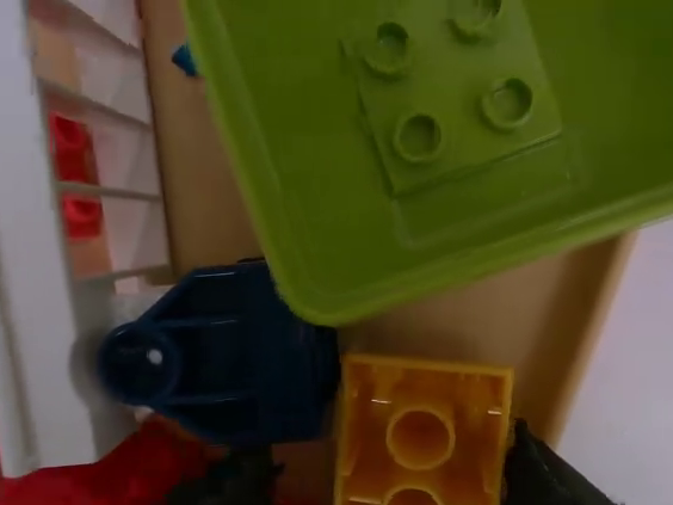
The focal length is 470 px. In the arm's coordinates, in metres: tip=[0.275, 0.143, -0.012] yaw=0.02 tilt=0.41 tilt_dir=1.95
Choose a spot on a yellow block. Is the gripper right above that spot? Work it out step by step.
Yellow block: pixel (418, 475)
Going straight down, the gripper lands at: (389, 460)
Gap right in the image ≈ 0.007 m
Gap up in the image ≈ 0.001 m
Image right, in the arm's axes = (cos(yaw), sin(yaw)) = (cos(0.02), sin(0.02)) = (1.000, 0.020)
Image up, in the arm's axes = (-sin(yaw), cos(yaw)) = (-0.020, 1.000)
Move = gap right · image right + gap up · image up = 0.007 · (1.000, 0.020) + 0.001 · (-0.020, 1.000) = (0.007, 0.001) m
Target = tip + move = (0.275, 0.143) + (0.007, 0.001) = (0.282, 0.144) m
Length of the move = √(0.007² + 0.001²) = 0.007 m
Lined up (within 0.02 m)? 0.007 < 0.02, so yes
